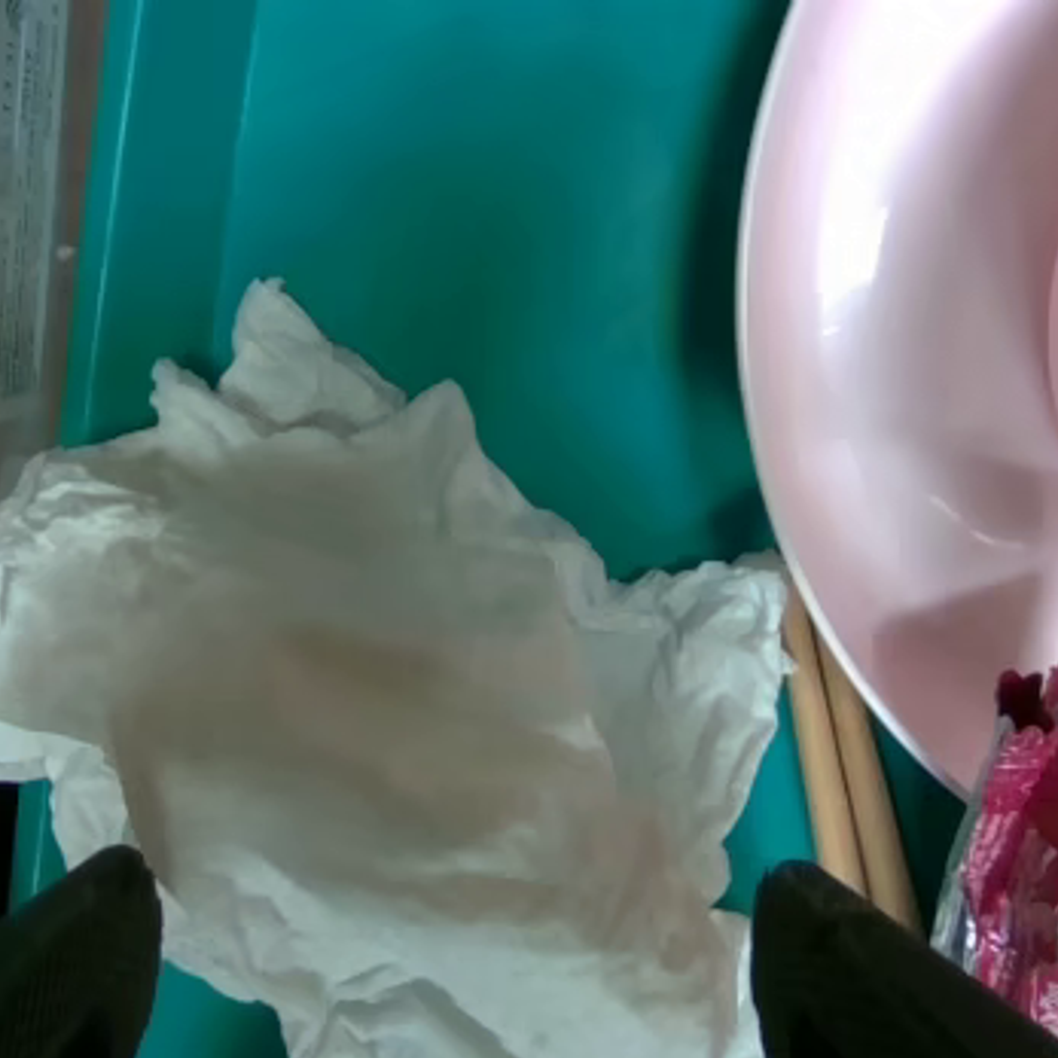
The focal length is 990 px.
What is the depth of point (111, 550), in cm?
11.8
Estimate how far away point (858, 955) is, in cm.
7.4
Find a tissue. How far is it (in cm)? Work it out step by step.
Position in the image: (413, 736)
Edge pixels: (255, 998), (537, 510)
Apparent size = √((537 - 255)² + (998 - 510)²) = 564 px
True size ≈ 7.0 cm
Distance from the camera = focal length × true size / apparent size = 990 × 7.0 / 564 = 12.3 cm
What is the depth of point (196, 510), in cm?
12.5
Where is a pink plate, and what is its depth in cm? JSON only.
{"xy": [940, 105], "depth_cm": 12.6}
